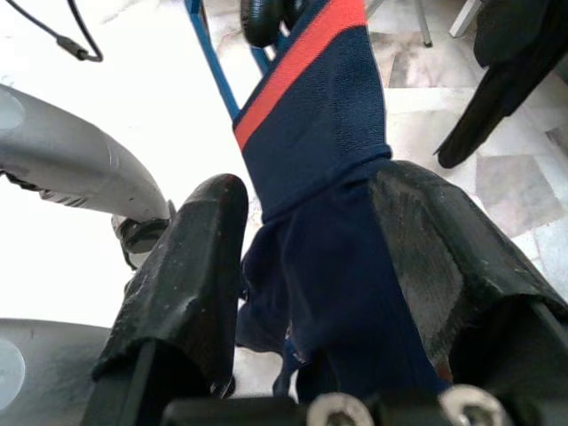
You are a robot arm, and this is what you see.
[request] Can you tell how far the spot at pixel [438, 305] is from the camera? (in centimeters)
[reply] The camera is 6.6 cm from the spot at pixel [438, 305].
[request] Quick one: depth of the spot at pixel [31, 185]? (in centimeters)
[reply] Roughly 36.4 cm from the viewpoint.
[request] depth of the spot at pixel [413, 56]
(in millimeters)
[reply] Depth: 1277 mm.
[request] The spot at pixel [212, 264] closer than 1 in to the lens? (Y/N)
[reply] N
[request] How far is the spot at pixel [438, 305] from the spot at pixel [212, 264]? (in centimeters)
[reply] Looks like 4.2 cm.
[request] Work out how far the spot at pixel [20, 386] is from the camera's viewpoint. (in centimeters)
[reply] Depth: 24.4 cm.
